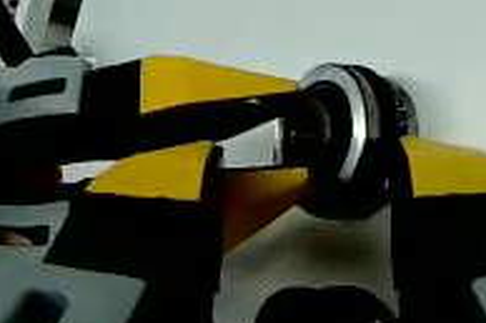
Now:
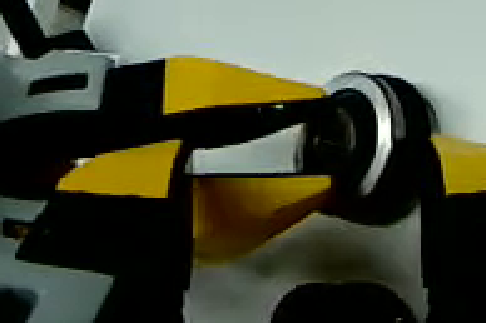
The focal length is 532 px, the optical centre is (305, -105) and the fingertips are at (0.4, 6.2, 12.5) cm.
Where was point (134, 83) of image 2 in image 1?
[110, 84]
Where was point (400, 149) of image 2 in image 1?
[372, 146]
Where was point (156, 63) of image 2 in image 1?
[132, 64]
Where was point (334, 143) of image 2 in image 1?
[310, 136]
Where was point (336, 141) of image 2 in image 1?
[313, 133]
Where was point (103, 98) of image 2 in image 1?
[82, 101]
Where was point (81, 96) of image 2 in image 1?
[60, 99]
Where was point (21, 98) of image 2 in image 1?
[2, 105]
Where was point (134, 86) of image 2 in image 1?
[110, 87]
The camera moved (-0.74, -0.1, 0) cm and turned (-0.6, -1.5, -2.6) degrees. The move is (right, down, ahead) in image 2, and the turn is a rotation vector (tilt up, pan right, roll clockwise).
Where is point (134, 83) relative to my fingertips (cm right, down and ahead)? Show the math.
Same point in image 1: (110, 84)
Lens distortion: too large to triangulate
Depth by eye ≈ 15.2 cm
Right of the camera ≈ -5.3 cm
Down from the camera ≈ 5.9 cm
From the fingertips = (right, down, depth) − fingertips = (-5.3, 5.9, 15.2) − (0.4, 6.2, 12.5) = (-5.7, -0.3, 2.7) cm
If I closed now, would that point be between the fingertips? no
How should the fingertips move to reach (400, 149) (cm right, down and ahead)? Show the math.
Same point in image 1: (372, 146)
Lens distortion: too large to triangulate
Depth by eye ≈ 11.9 cm
Right of the camera ≈ 2.3 cm
Down from the camera ≈ 6.3 cm
From the fingertips = (right, down, depth) − fingertips = (2.3, 6.3, 11.9) − (0.4, 6.2, 12.5) = (1.9, 0.1, -0.6) cm
If I closed now, would that point be between the fingertips? yes
